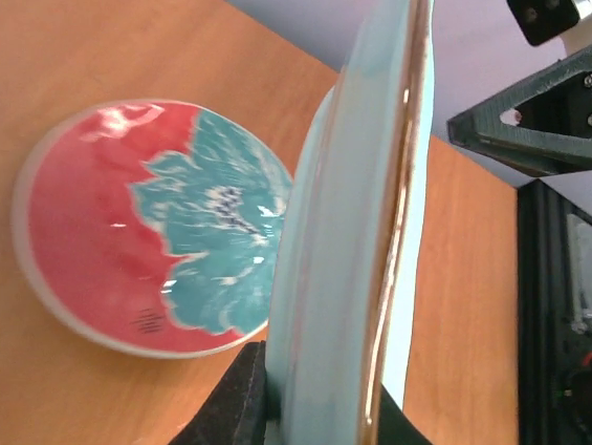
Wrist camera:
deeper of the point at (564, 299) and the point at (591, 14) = the point at (564, 299)
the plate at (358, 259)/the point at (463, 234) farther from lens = the point at (463, 234)
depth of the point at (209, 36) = 45.1 centimeters
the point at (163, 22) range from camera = 43.1 centimeters
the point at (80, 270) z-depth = 27.2 centimeters
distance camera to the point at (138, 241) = 30.7 centimeters
